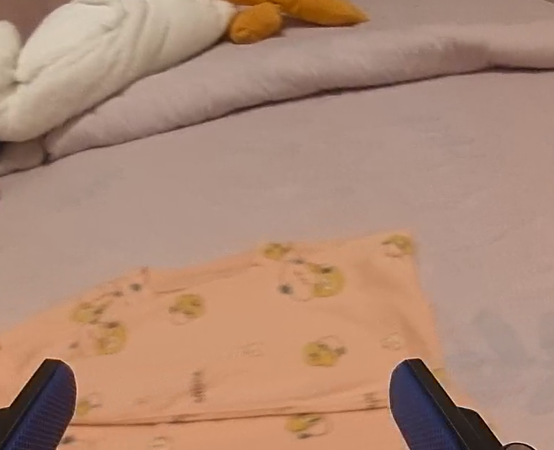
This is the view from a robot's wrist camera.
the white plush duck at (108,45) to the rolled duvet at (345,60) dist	37 cm
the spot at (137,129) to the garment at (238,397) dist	52 cm
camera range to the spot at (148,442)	26 cm
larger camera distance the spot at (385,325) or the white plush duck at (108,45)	The white plush duck at (108,45)
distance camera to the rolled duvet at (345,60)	62 cm
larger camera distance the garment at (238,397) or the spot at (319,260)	The spot at (319,260)
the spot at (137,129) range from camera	67 cm
